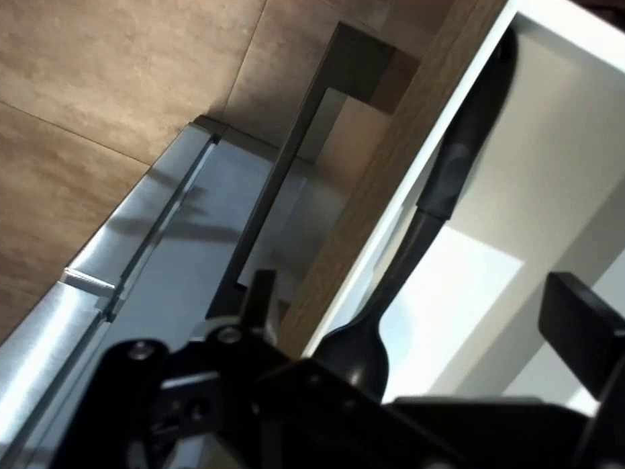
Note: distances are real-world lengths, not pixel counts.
Input: What distance is there between the spot at pixel [58, 263] and the spot at pixel [248, 195]?
Output: About 67.1 centimetres
Input: Report the point-to-point distance between the spot at pixel [16, 187] and the spot at pixel [205, 390].
Output: About 119.9 centimetres
Input: Tell me how far into the scene the spot at pixel [88, 226] sits, measured from the camera.
Output: About 116.1 centimetres
Input: Is the spot at pixel [16, 187] in front of the spot at pixel [205, 390], as seen from the camera? Write 1 for yes and 0 for no.
Output: 0
Input: Can you tell if the spot at pixel [58, 263] is more than 70 centimetres away from the camera? Write 1 for yes and 0 for no.
Output: 1
Input: Which one's nearer, the spot at pixel [248, 195] or the spot at pixel [172, 103]?
Output: The spot at pixel [248, 195]
Input: How far does the camera sit from the spot at pixel [438, 358]?
Output: About 40.0 centimetres
Input: Tell me how far it is between the spot at pixel [172, 103] and the spot at pixel [88, 226].
Output: About 37.3 centimetres
